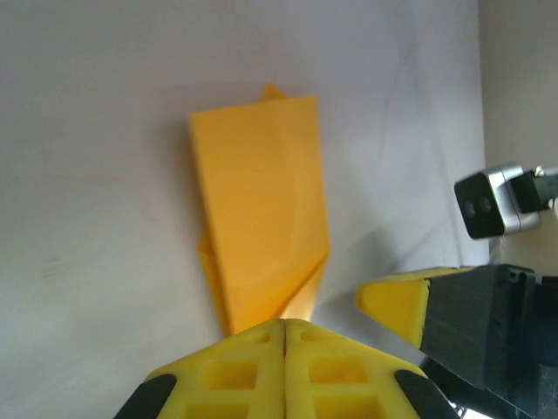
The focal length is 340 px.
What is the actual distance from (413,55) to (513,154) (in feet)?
1.13

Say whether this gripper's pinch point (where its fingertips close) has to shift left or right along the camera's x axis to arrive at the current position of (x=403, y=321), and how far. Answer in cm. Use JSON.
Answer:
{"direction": "right", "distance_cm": 6.2}

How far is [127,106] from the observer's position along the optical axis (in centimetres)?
13.2

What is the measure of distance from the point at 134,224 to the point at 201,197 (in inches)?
1.30

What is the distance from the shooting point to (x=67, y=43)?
11.7 centimetres

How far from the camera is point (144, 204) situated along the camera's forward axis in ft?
0.45

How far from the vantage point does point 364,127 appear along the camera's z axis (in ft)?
0.84

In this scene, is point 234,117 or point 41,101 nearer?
point 41,101

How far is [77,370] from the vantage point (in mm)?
123

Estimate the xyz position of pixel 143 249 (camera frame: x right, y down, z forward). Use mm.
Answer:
(-55, 16, 139)

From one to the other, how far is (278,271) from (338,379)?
0.385 ft

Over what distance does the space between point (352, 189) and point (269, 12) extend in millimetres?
127

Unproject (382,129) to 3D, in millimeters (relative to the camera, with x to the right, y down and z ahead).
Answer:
(83, -64, 277)

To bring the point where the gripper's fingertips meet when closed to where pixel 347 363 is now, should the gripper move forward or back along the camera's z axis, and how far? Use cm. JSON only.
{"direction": "back", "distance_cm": 2.3}

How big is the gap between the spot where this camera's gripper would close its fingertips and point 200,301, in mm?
77

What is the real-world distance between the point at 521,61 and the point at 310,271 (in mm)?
515

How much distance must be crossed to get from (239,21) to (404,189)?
20.8 centimetres

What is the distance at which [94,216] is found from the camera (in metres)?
0.12

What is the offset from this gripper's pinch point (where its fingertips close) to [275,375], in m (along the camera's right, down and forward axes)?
(-0.002, -0.004, -0.030)

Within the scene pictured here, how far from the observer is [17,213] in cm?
10.9

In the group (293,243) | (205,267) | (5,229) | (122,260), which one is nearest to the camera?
(5,229)

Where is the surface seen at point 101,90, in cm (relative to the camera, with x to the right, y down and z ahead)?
(-6.5, -4.4, 12.5)

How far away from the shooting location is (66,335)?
120mm

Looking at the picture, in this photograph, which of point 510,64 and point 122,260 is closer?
point 122,260

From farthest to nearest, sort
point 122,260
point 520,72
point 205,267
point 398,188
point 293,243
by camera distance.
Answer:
point 520,72, point 398,188, point 293,243, point 205,267, point 122,260

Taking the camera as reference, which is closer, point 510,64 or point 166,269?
point 166,269

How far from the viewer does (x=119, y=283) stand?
0.434 feet
